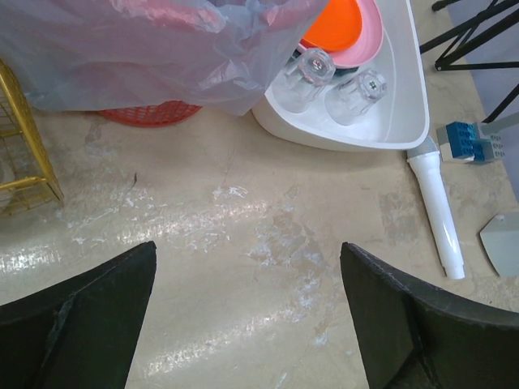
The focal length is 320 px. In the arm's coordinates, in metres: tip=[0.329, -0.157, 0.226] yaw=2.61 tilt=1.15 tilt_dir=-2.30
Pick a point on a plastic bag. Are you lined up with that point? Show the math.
Plastic bag: at (79, 54)
Spot straight below the gripper: (173, 268)
Error right in the picture ≈ -0.088 m
Error up in the picture ≈ 0.107 m
Picture right, in the arm's axes = (cos(yaw), sin(yaw)) = (cos(2.61), sin(2.61)) = (-0.862, 0.507)
Picture up, in the arm's axes = (-sin(yaw), cos(yaw)) = (-0.507, -0.862)
Move = error right × picture right + error up × picture up = -0.088 × (-0.862, 0.507) + 0.107 × (-0.507, -0.862) = (0.022, -0.137) m
Goal = tip + move = (0.329, -0.157) + (0.022, -0.137) = (0.351, -0.294) m
Distance to move = √(0.022² + (-0.137)²) = 0.139 m
Lined up (within 0.02 m)? 0.139 ≥ 0.02, so no
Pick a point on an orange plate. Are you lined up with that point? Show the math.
Orange plate: at (336, 30)
Spot straight below the gripper: (173, 268)
Error right in the picture ≈ 0.206 m
Error up in the picture ≈ 0.352 m
Picture right, in the arm's axes = (cos(yaw), sin(yaw)) = (cos(2.61), sin(2.61)) = (-0.862, 0.507)
Picture up, in the arm's axes = (-sin(yaw), cos(yaw)) = (-0.507, -0.862)
Move = error right × picture right + error up × picture up = 0.206 × (-0.862, 0.507) + 0.352 × (-0.507, -0.862) = (-0.356, -0.199) m
Goal = tip + move = (0.329, -0.157) + (-0.356, -0.199) = (-0.027, -0.356) m
Distance to move = √((-0.356)² + (-0.199)²) = 0.408 m
Lined up (within 0.02 m)? 0.408 ≥ 0.02, so no
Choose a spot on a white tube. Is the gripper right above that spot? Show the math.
White tube: at (426, 164)
Spot straight below the gripper: (173, 268)
Error right in the picture ≈ 0.373 m
Error up in the picture ≈ 0.166 m
Picture right, in the arm's axes = (cos(yaw), sin(yaw)) = (cos(2.61), sin(2.61)) = (-0.862, 0.507)
Picture up, in the arm's axes = (-sin(yaw), cos(yaw)) = (-0.507, -0.862)
Move = error right × picture right + error up × picture up = 0.373 × (-0.862, 0.507) + 0.166 × (-0.507, -0.862) = (-0.406, 0.046) m
Goal = tip + move = (0.329, -0.157) + (-0.406, 0.046) = (-0.077, -0.111) m
Distance to move = √((-0.406)² + 0.046²) = 0.409 m
Lined up (within 0.02 m)? 0.409 ≥ 0.02, so no
